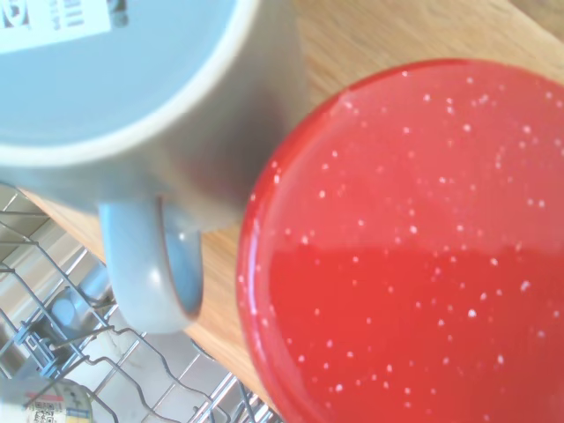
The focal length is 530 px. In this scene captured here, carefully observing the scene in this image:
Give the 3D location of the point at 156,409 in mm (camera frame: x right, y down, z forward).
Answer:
(-111, 162, 443)

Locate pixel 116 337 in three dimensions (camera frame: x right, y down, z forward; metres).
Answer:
(-0.147, 0.104, 0.451)

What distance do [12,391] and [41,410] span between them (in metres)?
0.025

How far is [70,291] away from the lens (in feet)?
1.525

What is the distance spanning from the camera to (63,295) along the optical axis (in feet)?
1.524

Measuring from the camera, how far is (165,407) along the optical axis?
0.444 metres

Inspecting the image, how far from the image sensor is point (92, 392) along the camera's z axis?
0.431 m

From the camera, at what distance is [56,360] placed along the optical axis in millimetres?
440

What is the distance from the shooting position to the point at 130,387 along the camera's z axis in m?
0.446

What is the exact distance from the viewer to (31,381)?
388 mm

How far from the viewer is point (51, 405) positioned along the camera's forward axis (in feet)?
1.248

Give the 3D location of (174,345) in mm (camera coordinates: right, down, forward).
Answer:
(-98, 111, 448)

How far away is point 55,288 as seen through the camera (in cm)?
46.7
